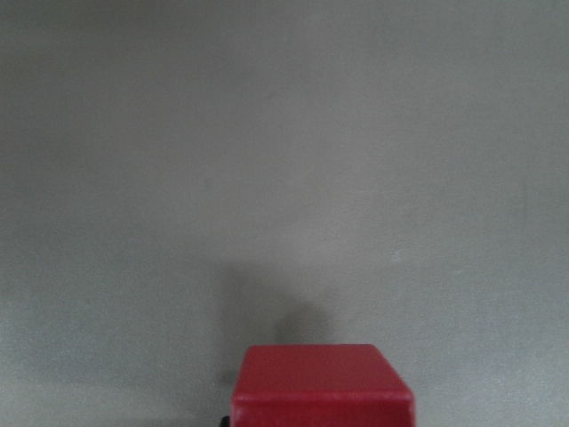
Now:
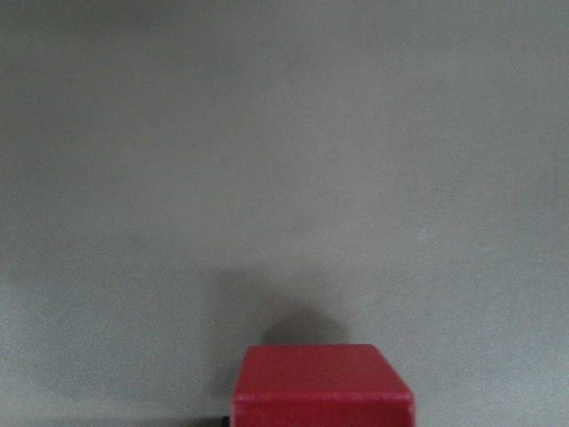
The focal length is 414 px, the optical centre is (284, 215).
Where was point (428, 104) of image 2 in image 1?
[403, 132]
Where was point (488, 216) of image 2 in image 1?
[459, 240]
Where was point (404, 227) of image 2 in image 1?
[378, 249]
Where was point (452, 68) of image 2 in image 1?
[428, 99]
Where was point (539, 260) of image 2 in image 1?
[508, 283]
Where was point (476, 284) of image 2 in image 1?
[448, 305]
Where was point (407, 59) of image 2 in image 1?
[384, 89]
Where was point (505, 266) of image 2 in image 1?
[475, 288]
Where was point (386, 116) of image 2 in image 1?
[363, 143]
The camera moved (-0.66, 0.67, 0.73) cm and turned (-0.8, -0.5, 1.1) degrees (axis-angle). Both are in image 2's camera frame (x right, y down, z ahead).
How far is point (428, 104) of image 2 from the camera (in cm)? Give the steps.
Same point in image 1: (403, 132)
Lens distortion: small
With the camera's turn undone = (403, 132) rotated by (0.8, 0.5, -1.1) degrees = (406, 123)
Shift in x = 406 − 428 = -22 px
Pixels from centre = 406 − 284 = 122 px
Depth = (focal length × move right − pixels from centre × move ahead) / shift = (414 × (-0.66) − 122 × 0.73) / (-22) = (-273.24 − 89.06) / (-22) = -362.3 / (-22) = 16.5 cm
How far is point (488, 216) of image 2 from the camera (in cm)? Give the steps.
Same point in image 1: (459, 240)
Lens distortion: small
With the camera's turn undone = (459, 240) rotated by (0.8, 0.5, -1.1) degrees = (464, 231)
Shift in x = 464 − 488 = -24 px
Pixels from centre = 464 − 284 = 180 px
Depth = (focal length × move right − pixels from centre × move ahead) / shift = (414 × (-0.66) − 180 × 0.73) / (-24) = (-273.24 − 131.4) / (-24) = -404.64 / (-24) = 16.9 cm
